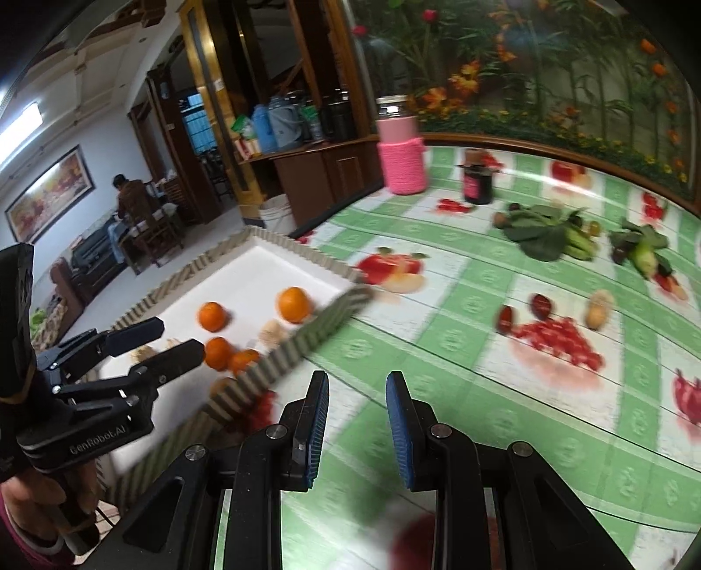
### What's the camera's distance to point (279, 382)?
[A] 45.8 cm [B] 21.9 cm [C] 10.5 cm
[B] 21.9 cm

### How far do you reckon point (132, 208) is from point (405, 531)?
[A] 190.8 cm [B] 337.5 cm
[B] 337.5 cm

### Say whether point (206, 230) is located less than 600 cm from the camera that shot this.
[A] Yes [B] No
[A] Yes

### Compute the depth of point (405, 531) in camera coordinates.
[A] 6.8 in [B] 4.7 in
[B] 4.7 in

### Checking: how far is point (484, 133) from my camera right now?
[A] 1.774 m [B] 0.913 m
[B] 0.913 m

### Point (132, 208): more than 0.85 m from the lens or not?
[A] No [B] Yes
[B] Yes

